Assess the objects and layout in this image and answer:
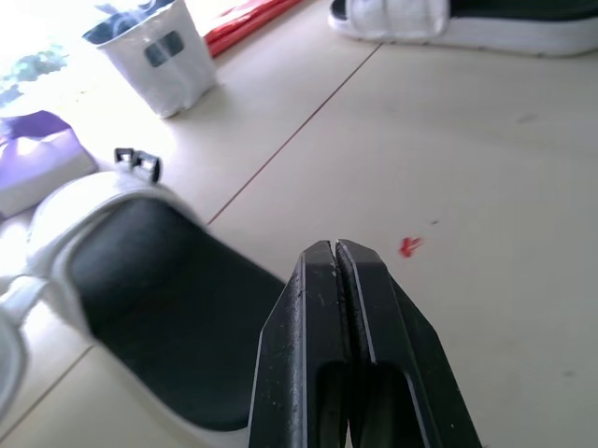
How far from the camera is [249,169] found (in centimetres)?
29.0

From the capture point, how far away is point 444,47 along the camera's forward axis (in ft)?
1.046

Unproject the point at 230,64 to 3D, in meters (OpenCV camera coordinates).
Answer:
(-0.085, -0.192, 0.440)

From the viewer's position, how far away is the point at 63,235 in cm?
15.8

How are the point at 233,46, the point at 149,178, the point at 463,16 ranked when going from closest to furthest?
1. the point at 149,178
2. the point at 463,16
3. the point at 233,46

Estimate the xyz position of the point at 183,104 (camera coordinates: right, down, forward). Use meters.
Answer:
(-0.127, -0.131, 0.398)

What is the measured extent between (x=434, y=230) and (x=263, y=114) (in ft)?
0.674

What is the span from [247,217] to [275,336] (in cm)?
19.2

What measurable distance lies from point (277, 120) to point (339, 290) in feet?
0.901

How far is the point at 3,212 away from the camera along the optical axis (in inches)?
13.53

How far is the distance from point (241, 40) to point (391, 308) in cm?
49.7

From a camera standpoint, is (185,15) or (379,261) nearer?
(379,261)

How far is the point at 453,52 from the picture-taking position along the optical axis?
30.8cm

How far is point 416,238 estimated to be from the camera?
0.199 metres

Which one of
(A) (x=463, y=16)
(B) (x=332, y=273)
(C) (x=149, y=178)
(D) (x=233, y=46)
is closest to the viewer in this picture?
(B) (x=332, y=273)

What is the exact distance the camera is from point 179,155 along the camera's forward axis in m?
0.339

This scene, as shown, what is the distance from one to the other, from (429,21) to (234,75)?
21.6 cm

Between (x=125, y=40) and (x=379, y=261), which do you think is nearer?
(x=379, y=261)

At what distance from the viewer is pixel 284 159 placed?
11.16 inches

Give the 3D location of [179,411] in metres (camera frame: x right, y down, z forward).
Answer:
(-0.047, 0.073, 0.143)

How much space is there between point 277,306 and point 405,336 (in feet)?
0.080

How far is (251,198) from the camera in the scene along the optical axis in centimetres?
26.5

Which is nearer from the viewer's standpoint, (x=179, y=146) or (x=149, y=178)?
(x=149, y=178)
